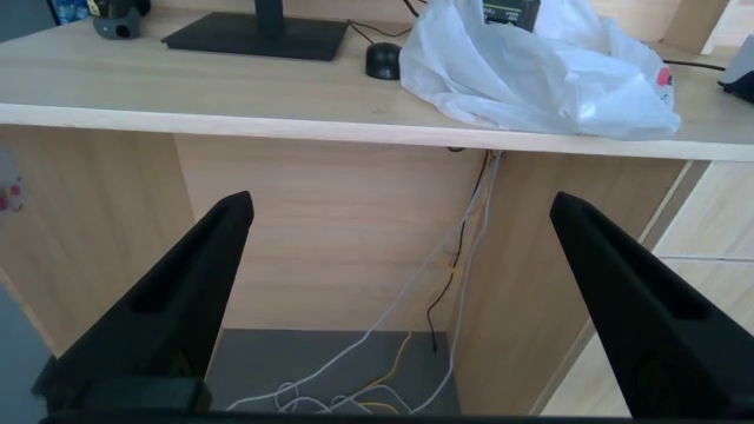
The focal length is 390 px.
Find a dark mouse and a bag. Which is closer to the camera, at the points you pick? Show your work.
Dark mouse: pixel (383, 52), depth ≈ 46.1 cm
Bag: pixel (569, 78), depth ≈ 26.4 cm
Compare the depths: 26.4 < 46.1
Closer to the camera: bag
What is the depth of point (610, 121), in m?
0.28
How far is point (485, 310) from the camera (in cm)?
92.9
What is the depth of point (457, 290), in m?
1.13
